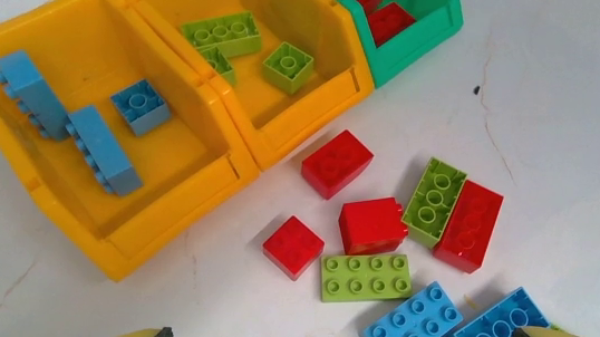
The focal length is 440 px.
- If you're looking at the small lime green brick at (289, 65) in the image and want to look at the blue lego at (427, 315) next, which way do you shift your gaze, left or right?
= right
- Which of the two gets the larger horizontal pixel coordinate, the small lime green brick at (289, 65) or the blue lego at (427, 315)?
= the blue lego
